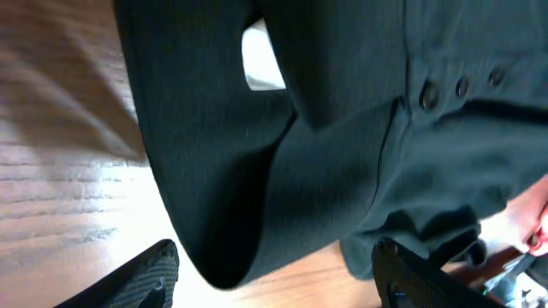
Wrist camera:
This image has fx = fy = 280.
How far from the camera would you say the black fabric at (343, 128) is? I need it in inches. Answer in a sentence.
Its depth is about 5 in.
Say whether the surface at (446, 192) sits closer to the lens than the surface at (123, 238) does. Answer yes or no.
No.
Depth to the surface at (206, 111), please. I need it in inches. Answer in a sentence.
It's about 4 in away.
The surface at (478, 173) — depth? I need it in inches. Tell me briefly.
Somewhere near 10 in.
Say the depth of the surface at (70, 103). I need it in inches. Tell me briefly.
Around 3 in.
